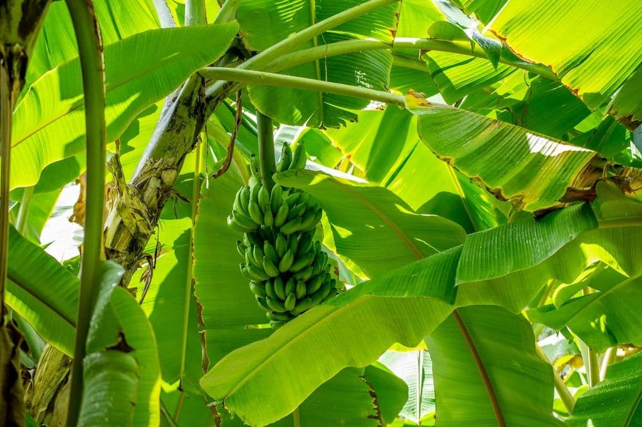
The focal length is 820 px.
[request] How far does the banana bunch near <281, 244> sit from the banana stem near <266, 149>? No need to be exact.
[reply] about 38 cm
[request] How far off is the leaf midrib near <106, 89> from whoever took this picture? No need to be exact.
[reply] about 272 cm
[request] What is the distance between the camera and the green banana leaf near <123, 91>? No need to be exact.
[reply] about 279 cm
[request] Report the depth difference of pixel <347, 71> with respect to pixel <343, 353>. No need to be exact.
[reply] about 58 cm
